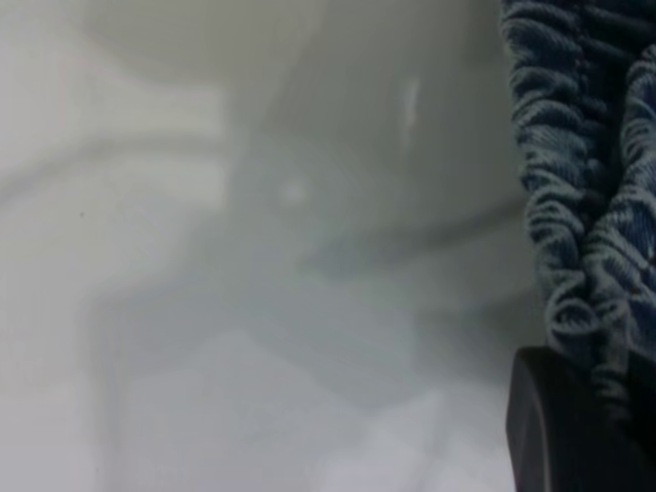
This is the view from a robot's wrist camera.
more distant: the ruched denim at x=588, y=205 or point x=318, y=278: Point x=318, y=278
